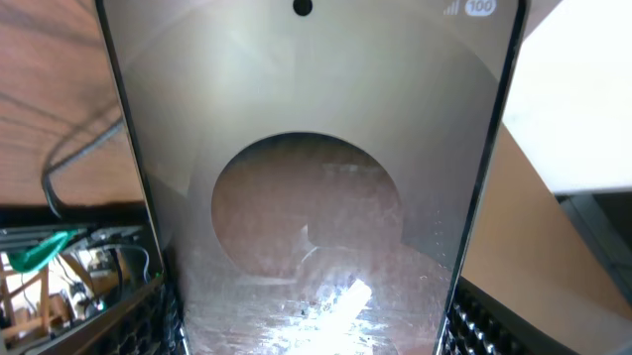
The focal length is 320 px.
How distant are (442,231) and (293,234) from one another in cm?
3.6

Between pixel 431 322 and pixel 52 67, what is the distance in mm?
229

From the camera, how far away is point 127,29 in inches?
2.53

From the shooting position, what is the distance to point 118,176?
1.117 feet

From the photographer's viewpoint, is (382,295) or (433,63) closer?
(433,63)

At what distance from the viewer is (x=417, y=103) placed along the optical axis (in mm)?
66

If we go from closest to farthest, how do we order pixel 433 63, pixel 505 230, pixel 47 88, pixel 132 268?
1. pixel 433 63
2. pixel 47 88
3. pixel 132 268
4. pixel 505 230

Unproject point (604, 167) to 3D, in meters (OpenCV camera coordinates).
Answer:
(0.606, -0.022, 0.663)

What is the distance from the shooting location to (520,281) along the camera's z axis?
84.5 cm

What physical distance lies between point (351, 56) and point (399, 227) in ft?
0.13

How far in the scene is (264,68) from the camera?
66 millimetres

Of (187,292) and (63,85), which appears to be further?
(63,85)

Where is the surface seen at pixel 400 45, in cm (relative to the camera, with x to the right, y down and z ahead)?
(1.6, -2.6, 6.2)

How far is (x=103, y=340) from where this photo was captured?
0.202ft

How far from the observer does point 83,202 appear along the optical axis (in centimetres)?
35.5

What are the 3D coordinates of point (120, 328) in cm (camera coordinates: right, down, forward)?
(-4.0, 3.1, 6.6)

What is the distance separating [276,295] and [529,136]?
968 millimetres

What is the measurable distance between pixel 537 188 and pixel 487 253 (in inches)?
8.94

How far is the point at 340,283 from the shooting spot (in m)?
0.09

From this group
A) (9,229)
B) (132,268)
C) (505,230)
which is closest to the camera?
(9,229)

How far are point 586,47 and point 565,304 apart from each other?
2.097 ft

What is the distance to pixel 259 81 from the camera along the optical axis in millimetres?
67

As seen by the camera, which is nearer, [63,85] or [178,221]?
[178,221]
